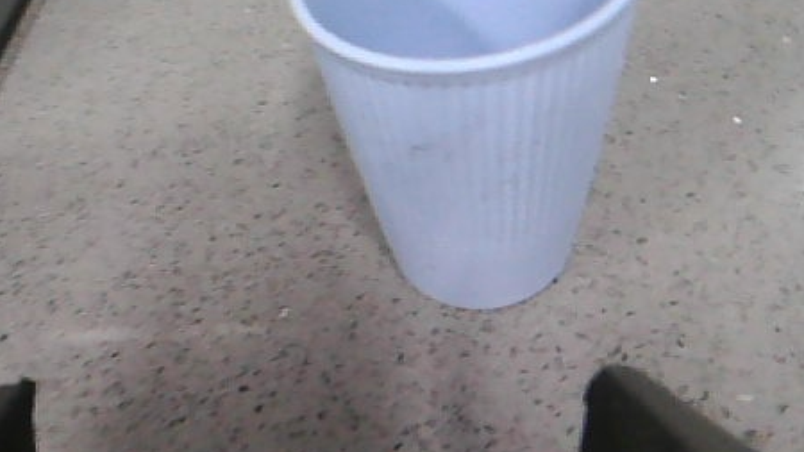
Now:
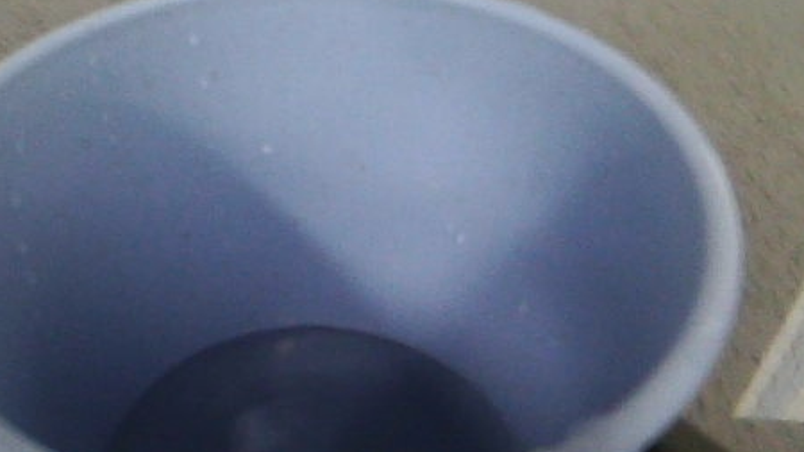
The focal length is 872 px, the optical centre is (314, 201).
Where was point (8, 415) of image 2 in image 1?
on the gripper
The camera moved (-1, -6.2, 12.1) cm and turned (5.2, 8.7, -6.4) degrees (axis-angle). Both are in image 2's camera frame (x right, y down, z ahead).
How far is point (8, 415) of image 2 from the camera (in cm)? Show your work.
Match in image 1: it moves with the camera, so can't triangulate
Estimated depth: about 9.6 cm
